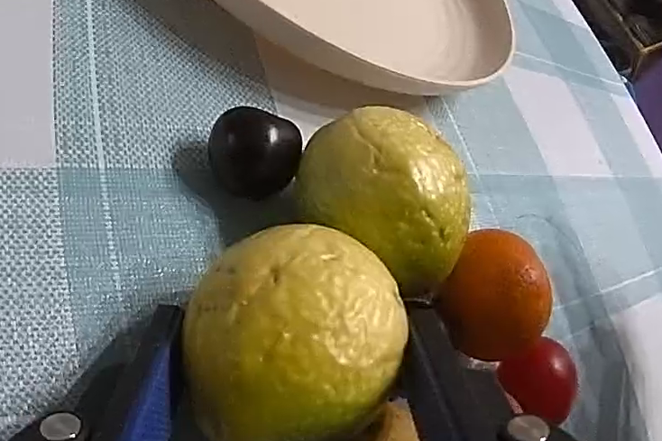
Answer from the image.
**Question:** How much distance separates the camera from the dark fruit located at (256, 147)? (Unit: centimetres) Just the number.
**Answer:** 14.1

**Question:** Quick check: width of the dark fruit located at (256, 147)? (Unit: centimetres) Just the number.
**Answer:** 2.5

